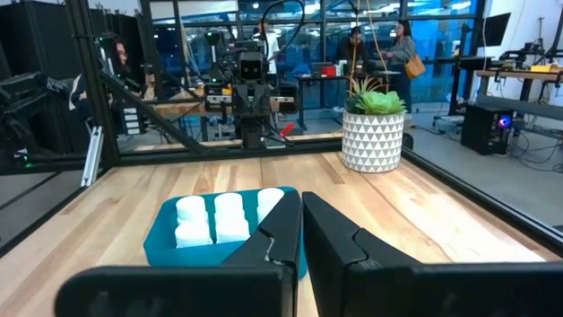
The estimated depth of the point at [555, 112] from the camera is 2724mm.
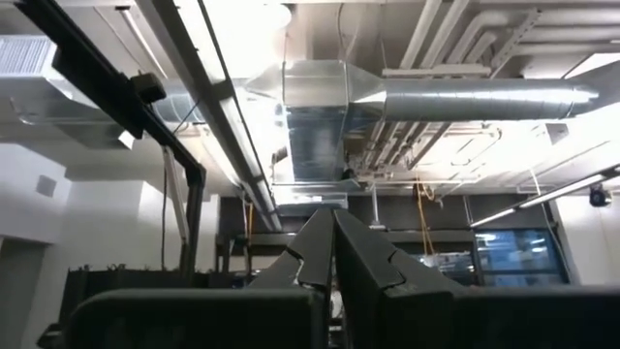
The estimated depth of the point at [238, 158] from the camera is 2140mm.
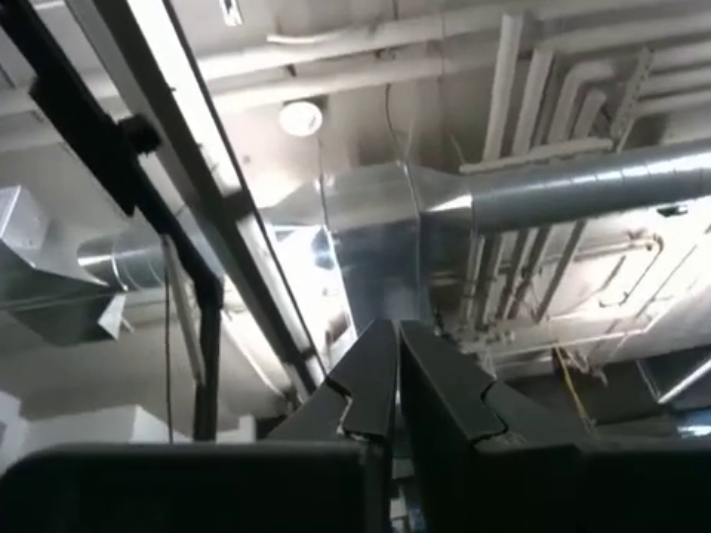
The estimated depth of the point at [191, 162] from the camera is 1397mm.
